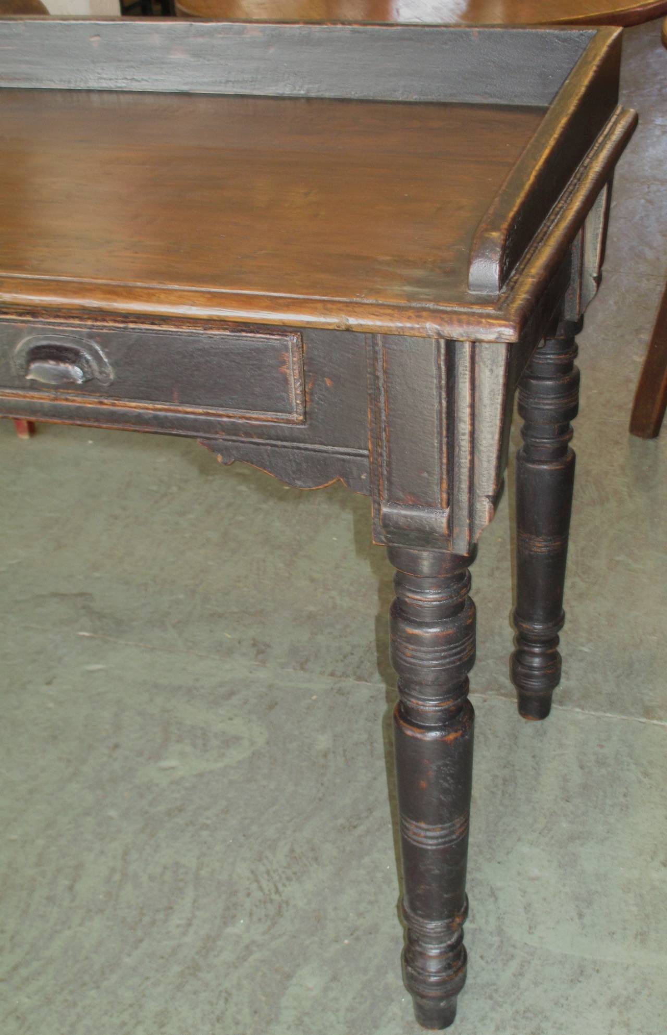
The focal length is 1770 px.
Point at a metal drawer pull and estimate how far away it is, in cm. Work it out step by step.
Pixel: (61, 360)
Endpoints: (13, 354), (111, 368)
Span in the image = sqrt((111 - 13)^2 + (368 - 354)^2) = 99 px
Real span: about 9.0 cm
Distance = focal length * real span / span in the image = 1770 * 9.0 / 99 = 160.9 cm
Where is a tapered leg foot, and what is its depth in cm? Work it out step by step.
Pixel: (542, 517)
Endpoints: (533, 718), (564, 321)
Span in the image = sqrt((564 - 533)^2 + (718 - 321)^2) = 398 px
Real span: about 49.2 cm
Distance = focal length * real span / span in the image = 1770 * 49.2 / 398 = 218.8 cm
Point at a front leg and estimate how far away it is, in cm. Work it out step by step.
Pixel: (434, 770)
Endpoints: (430, 551), (434, 1027)
Span in the image = sqrt((434 - 430)^2 + (1027 - 551)^2) = 476 px
Real span: about 46.9 cm
Distance = focal length * real span / span in the image = 1770 * 46.9 / 476 = 174.4 cm
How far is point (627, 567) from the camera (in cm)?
270.7
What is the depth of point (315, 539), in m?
2.824
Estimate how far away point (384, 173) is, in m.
1.797
